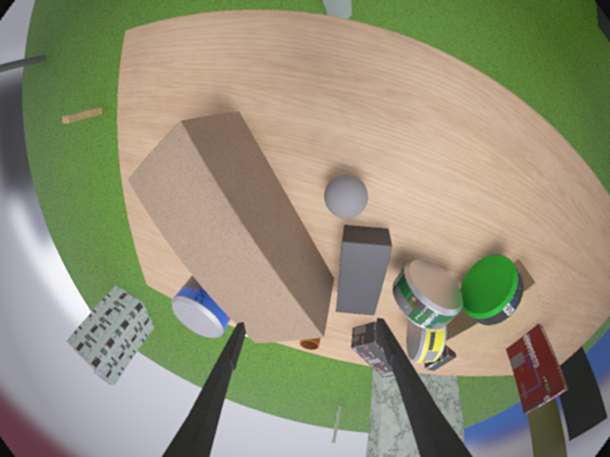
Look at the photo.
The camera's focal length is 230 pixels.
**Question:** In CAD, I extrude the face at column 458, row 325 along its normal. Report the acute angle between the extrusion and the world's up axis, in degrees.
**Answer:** 90

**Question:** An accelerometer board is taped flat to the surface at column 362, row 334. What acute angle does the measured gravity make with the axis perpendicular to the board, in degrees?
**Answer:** 90

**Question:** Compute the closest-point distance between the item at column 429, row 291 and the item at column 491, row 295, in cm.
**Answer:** 1.2

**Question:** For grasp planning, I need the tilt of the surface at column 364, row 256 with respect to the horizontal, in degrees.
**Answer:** 0

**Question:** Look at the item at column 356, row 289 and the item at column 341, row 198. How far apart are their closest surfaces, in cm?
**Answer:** 2.1

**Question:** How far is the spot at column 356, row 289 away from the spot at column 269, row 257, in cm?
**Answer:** 12.4

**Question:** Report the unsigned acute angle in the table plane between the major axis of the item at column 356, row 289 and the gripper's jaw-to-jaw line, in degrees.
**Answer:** 89

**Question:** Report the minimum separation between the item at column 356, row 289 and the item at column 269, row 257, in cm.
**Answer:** 0.7

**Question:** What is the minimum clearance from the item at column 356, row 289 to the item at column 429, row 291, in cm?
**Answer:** 1.1

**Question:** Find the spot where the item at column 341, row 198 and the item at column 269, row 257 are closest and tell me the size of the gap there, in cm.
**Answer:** 4.2

